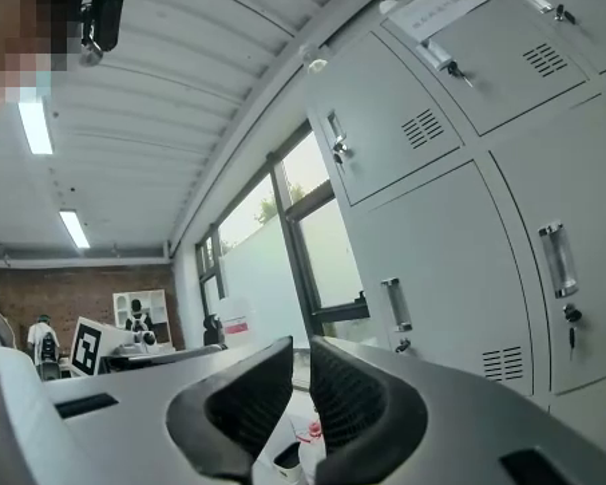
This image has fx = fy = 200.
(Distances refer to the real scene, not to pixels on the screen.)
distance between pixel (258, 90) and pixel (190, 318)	352 cm
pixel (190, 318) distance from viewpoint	319 cm
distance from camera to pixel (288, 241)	165 cm
